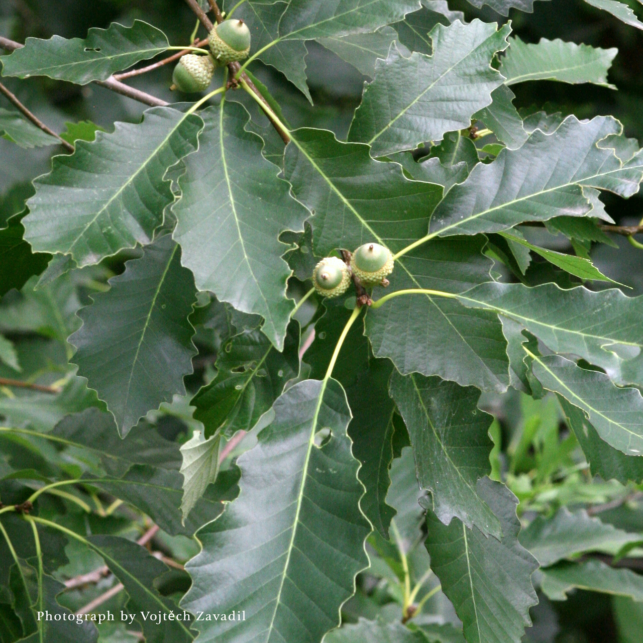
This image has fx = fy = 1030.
Find the distance between the green acorn at <229, 41> and the camera.
~458 millimeters.
Find the distance between the acorn cluster at <359, 266> and the camera.
~443 millimeters.
Find the distance between the green leaf at <238, 219> and the camera.
~432 millimeters.
Find the distance between the twig at <158, 64> and the camera.
~489 millimeters.
Find the distance between the surface at <356, 155> and the camera.
~452 millimeters.
Find the distance between the pale green stem at <411, 293> and the camera.
~453 millimeters.
Determine whether the surface at <340, 0> is located at a distance greater than 1000 millimeters from the camera.
No.
Give me the depth of the surface at <392, 215>.
~456 millimeters.
